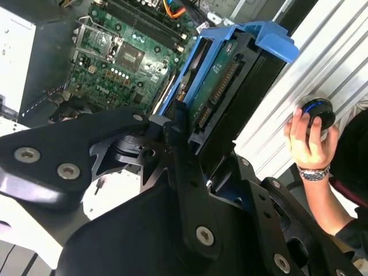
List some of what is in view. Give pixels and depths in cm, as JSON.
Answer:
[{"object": "disk", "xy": [214, 92], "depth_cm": 11.7}]

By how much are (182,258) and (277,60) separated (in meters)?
0.092

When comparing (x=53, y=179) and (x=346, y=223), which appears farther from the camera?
(x=346, y=223)

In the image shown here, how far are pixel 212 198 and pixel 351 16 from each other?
1.537 ft

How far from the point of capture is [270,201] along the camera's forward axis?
0.093 metres

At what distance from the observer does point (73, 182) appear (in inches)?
2.57

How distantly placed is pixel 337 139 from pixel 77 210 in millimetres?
526

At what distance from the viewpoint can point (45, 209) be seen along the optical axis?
64mm

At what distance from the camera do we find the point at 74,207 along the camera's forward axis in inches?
2.65

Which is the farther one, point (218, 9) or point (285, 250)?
point (218, 9)

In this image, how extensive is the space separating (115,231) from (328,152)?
521 mm

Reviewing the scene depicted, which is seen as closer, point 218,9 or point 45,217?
point 45,217

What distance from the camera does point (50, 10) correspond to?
0.321 meters

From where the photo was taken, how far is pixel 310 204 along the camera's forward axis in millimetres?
614

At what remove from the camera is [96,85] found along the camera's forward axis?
1.453 feet

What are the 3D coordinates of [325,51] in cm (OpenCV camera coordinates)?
(26.4, -15.9, 41.9)

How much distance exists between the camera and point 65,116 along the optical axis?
0.362 m

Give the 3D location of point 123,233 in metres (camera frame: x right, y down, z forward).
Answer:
(-0.016, 0.026, 0.062)
